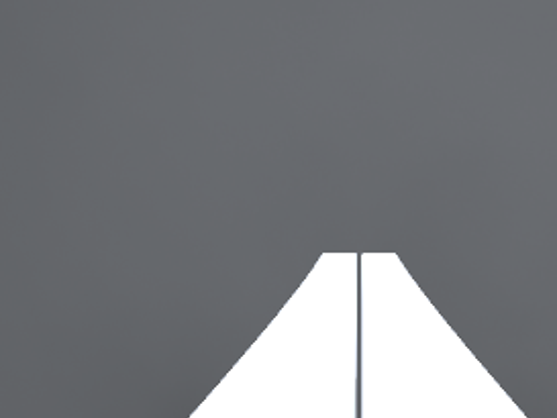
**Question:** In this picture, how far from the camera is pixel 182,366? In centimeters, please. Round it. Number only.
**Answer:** 15

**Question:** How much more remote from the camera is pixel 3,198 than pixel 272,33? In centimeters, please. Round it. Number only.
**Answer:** 3

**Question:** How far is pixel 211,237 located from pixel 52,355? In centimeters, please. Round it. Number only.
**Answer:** 6

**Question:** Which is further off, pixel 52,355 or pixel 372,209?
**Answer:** pixel 52,355

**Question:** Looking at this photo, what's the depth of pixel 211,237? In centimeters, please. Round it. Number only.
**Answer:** 14

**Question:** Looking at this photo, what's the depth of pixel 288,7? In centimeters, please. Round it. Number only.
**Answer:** 12

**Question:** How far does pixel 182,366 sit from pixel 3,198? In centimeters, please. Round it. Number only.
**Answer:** 6

